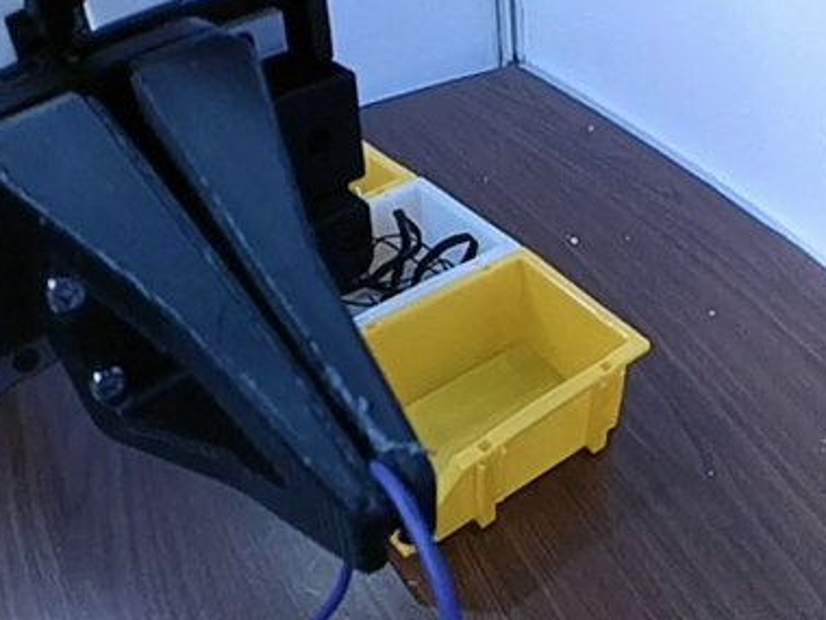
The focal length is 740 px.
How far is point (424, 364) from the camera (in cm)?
48.2
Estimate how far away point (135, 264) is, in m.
0.090
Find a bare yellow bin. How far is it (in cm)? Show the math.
Location: (507, 362)
Edge pixels: (463, 277), (555, 464)
Apparent span = sqrt((555 - 463)^2 + (464 - 277)^2) = 208 px
Physical span ≈ 13.0 cm
Distance from the camera = focal length * physical span / apparent span = 740 * 13.0 / 208 = 46.2 cm
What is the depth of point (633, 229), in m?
0.606
